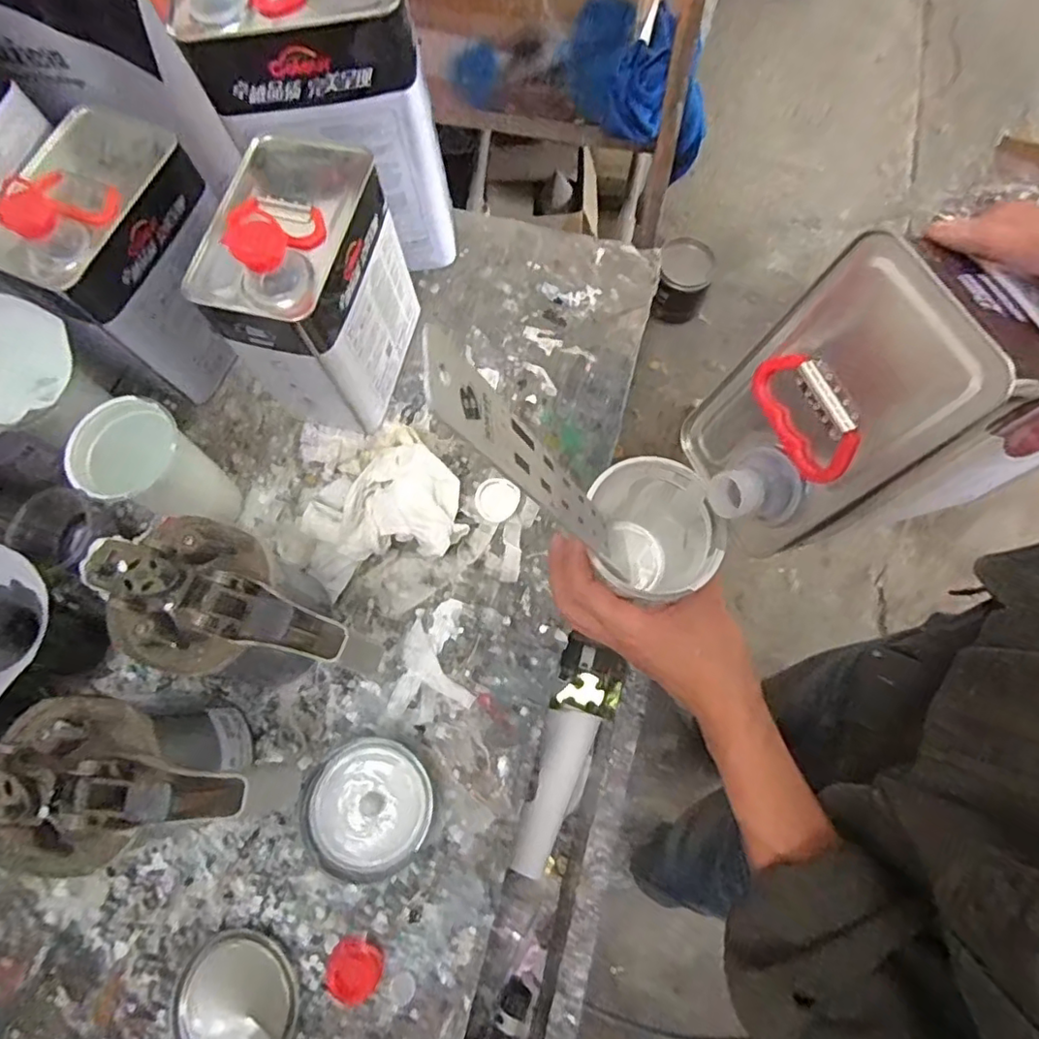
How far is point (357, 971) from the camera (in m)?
0.457
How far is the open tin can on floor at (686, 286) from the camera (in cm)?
149.7
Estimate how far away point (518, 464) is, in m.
0.278
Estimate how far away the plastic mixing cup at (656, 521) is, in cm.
39.5
